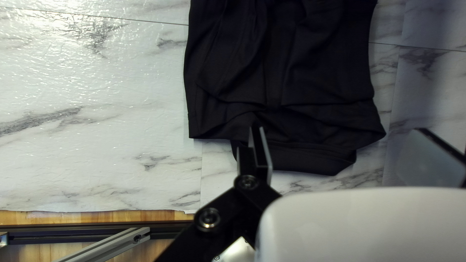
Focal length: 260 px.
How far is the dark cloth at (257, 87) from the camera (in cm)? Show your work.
Physical size ~ 27.8 cm
Edges: (185, 87), (372, 87)
Size in pixels = 372 - 185 = 187 px
Distance = focal length * physical size / size in pixels = 260 * 27.8 / 187 = 38.7 cm
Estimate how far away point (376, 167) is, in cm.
43.1
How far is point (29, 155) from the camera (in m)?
0.35
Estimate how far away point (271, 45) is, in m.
0.37
